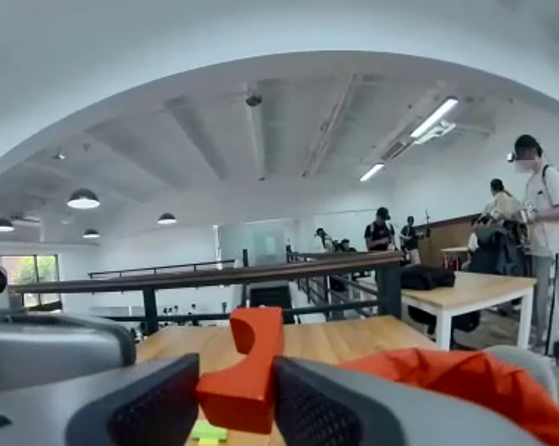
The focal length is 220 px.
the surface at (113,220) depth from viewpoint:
585.6 centimeters
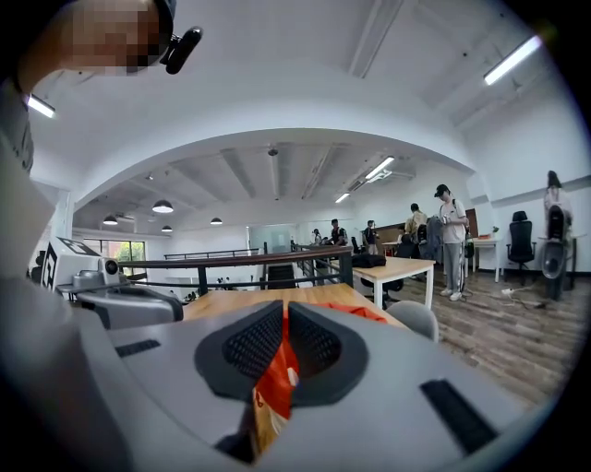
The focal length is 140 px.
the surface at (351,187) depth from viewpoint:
441.9 centimeters
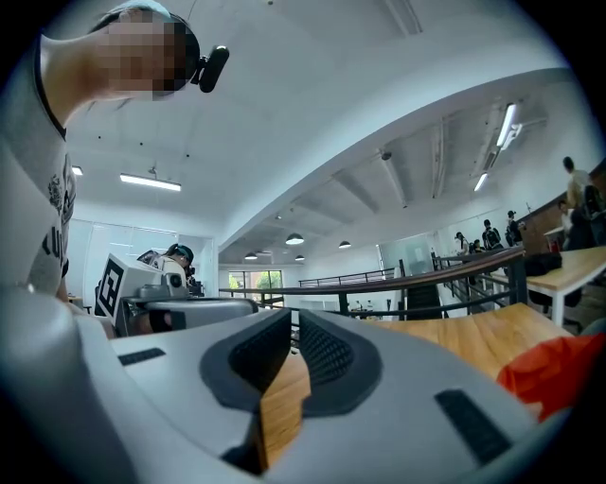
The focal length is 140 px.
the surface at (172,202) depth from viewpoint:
296.7 centimeters
